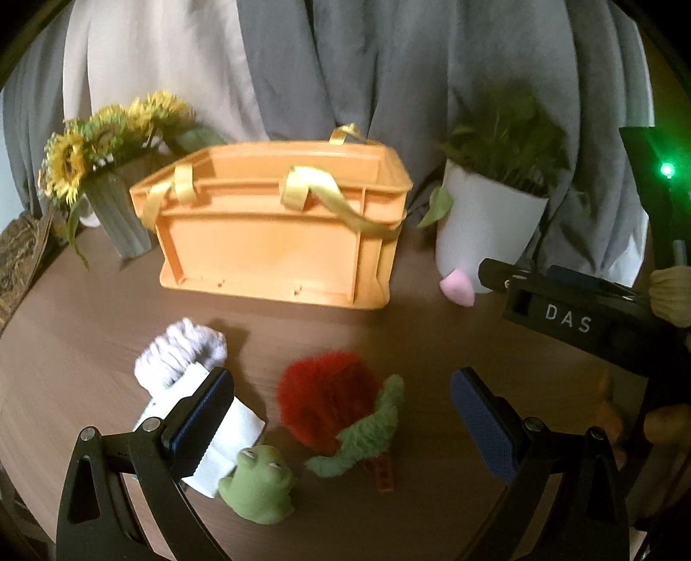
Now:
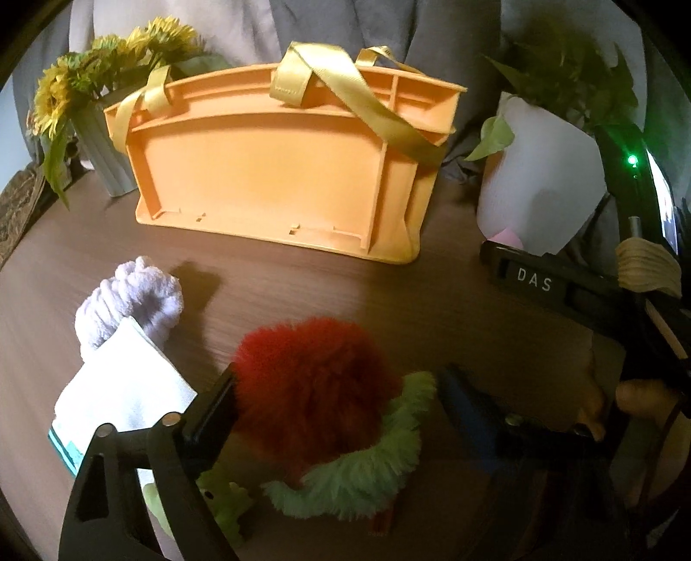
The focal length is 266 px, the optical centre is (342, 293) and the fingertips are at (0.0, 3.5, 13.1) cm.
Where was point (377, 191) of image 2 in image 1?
[356, 262]
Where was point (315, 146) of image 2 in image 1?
[311, 233]
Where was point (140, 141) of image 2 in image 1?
[166, 221]
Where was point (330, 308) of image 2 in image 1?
[331, 345]
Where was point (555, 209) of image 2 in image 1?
[494, 248]
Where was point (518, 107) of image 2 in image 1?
[458, 174]
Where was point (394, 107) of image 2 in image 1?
[363, 206]
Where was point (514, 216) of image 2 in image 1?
[463, 259]
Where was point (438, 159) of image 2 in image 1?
[396, 234]
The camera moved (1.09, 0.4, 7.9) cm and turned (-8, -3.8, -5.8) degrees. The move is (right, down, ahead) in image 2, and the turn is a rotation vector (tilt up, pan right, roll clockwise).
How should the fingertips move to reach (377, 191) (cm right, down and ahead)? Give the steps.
In image 1: (356, 262)
Lens distortion: too large to triangulate
Depth by eye: about 15.9 cm
Right of the camera: about 2.2 cm
Down from the camera: about -6.5 cm
Offset = (right, down, depth) - fingertips = (2.2, -6.5, 15.9) - (0.0, 3.5, 13.1) = (2.2, -10.0, 2.8) cm
Between the fingers? no
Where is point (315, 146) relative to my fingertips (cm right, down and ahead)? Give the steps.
In image 1: (311, 233)
Lens distortion: too large to triangulate
Depth by eye: about 14.8 cm
Right of the camera: about -1.7 cm
Down from the camera: about -9.2 cm
Offset = (right, down, depth) - fingertips = (-1.7, -9.2, 14.8) - (0.0, 3.5, 13.1) = (-1.7, -12.7, 1.7) cm
Between the fingers? no
